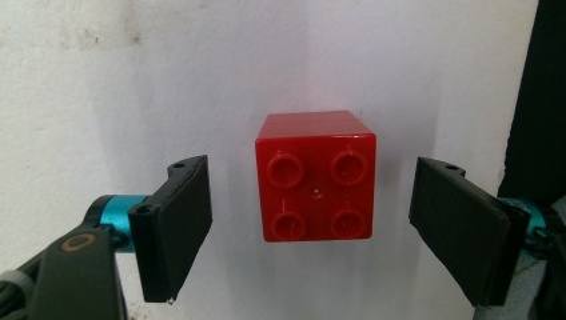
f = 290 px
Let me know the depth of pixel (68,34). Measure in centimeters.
about 10.8 centimeters
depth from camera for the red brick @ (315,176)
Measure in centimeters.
about 7.3 centimeters
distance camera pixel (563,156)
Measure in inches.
about 4.4 inches
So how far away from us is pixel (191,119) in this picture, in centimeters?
about 11.6 centimeters
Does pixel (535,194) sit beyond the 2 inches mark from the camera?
yes
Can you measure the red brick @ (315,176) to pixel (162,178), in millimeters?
about 79 millimeters
